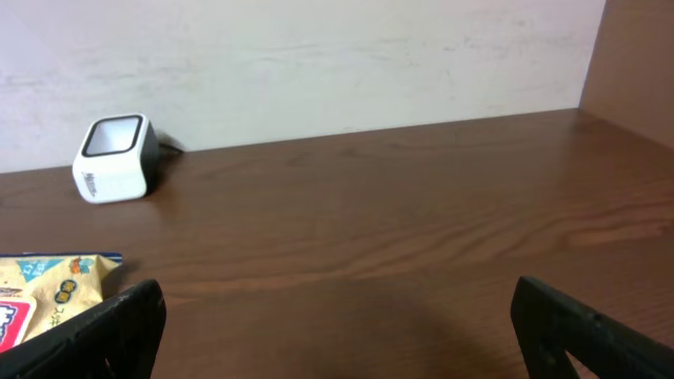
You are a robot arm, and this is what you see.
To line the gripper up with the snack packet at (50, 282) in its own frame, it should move 24 centimetres to the left and 12 centimetres down.
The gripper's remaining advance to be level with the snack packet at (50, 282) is 15 centimetres.
